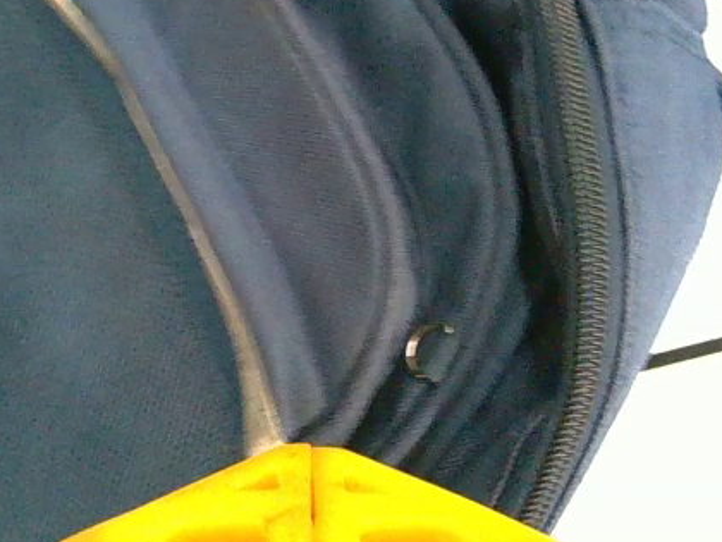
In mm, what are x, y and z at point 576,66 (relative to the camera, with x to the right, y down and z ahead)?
(40, -38, 128)

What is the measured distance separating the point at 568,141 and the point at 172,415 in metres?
0.104

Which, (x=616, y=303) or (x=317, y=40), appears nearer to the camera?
(x=616, y=303)

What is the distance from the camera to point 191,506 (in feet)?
0.242

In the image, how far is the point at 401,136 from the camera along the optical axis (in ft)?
0.498

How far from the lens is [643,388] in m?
0.183

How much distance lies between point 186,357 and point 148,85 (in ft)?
0.229

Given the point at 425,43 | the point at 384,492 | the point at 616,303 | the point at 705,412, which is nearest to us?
the point at 384,492

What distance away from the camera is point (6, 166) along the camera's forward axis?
0.201 metres

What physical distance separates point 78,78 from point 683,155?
16.0 centimetres

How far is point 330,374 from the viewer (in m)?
0.144

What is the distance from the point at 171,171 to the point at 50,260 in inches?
2.10

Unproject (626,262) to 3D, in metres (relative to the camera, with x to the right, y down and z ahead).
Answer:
(0.048, -0.002, 0.128)

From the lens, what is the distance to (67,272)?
18.4cm

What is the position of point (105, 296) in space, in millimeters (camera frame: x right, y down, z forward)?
(-68, 7, 176)

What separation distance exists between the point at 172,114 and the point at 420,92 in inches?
2.45

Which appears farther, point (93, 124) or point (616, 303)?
point (93, 124)

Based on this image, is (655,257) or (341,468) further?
(655,257)

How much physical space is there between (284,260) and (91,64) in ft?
0.299

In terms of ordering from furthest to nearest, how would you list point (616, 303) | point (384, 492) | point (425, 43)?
1. point (425, 43)
2. point (616, 303)
3. point (384, 492)

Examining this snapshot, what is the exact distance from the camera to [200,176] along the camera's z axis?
15.9cm

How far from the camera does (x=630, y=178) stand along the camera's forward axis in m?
0.130

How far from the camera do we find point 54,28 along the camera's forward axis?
199mm
